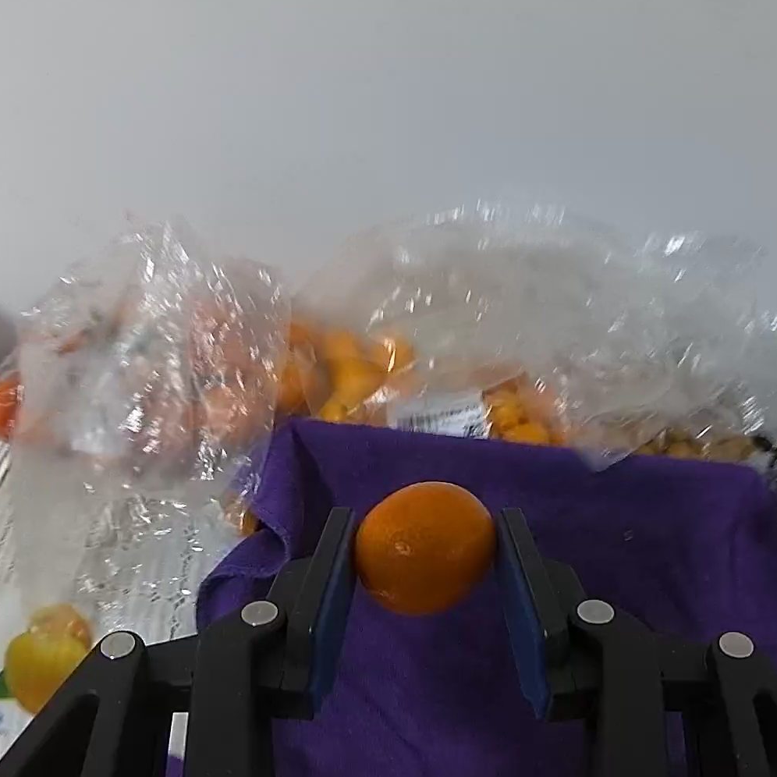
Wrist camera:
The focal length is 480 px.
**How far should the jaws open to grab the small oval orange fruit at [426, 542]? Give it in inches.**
around 1.3 in

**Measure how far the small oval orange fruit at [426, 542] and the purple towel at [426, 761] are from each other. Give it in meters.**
around 0.137 m

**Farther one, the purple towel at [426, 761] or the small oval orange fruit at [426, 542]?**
the purple towel

